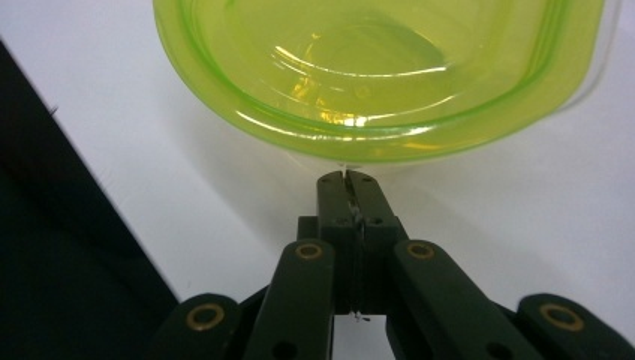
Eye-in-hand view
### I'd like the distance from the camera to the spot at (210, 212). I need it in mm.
~137 millimeters

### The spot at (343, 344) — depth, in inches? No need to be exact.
~5 inches

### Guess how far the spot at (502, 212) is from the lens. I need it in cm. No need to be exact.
~12 centimeters

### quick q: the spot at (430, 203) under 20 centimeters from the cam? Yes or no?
yes

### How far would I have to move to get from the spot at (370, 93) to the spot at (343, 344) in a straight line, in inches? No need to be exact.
~4 inches

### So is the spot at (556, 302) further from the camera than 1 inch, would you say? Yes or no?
yes

